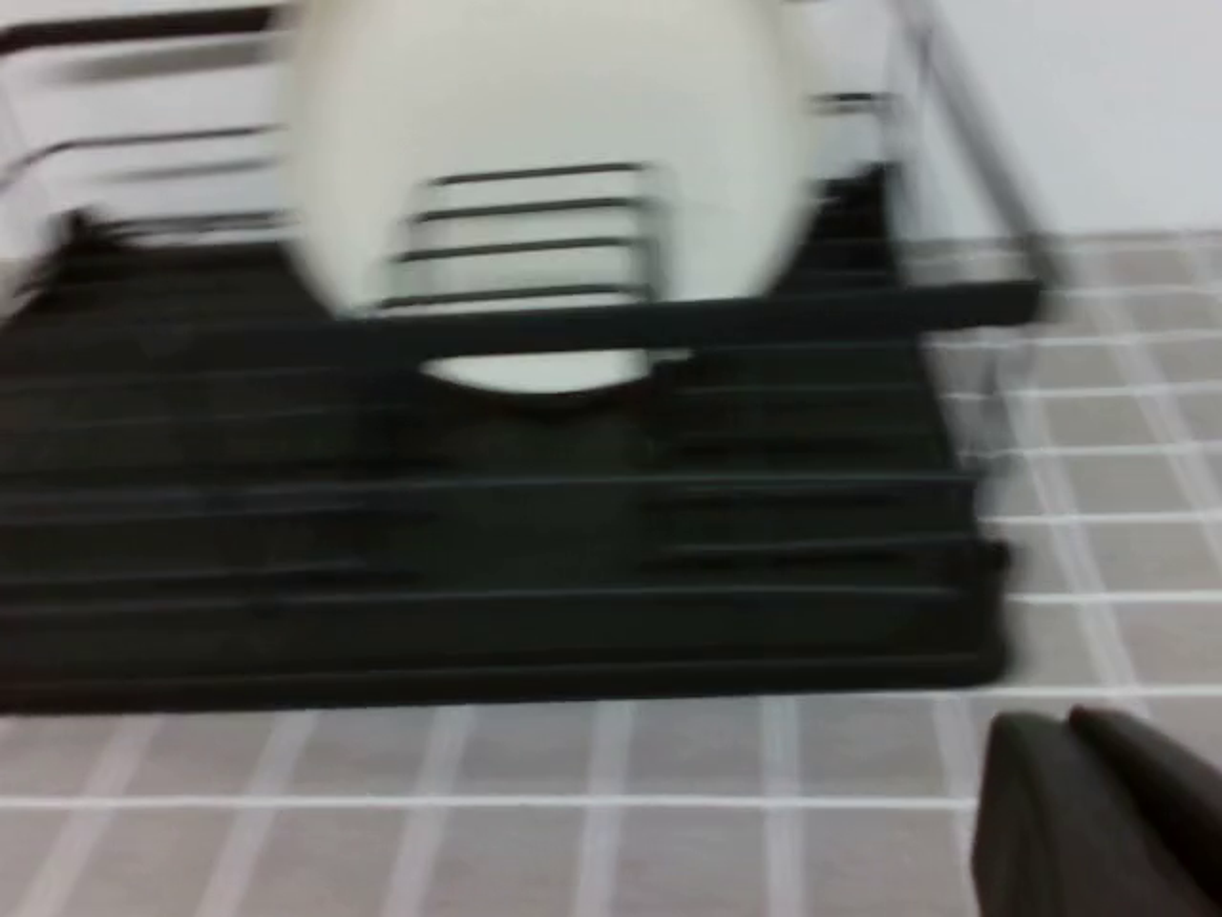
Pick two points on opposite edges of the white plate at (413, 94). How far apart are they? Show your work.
Physical size ≈ 21.9 cm
Opposite edges: (287, 158), (810, 158)
Size in the image = 810 - 287 = 523 px
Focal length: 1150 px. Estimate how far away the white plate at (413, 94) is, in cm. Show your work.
Distance = focal length × physical size / size in the image = 1150 × 21.9 / 523 = 48.2 cm
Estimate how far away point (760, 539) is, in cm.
42.0
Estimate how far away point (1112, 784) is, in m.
0.099
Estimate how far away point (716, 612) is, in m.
0.392
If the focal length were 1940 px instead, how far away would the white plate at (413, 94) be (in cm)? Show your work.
Distance = focal length × physical size / size in the image = 1940 × 21.9 / 523 = 81.2 cm
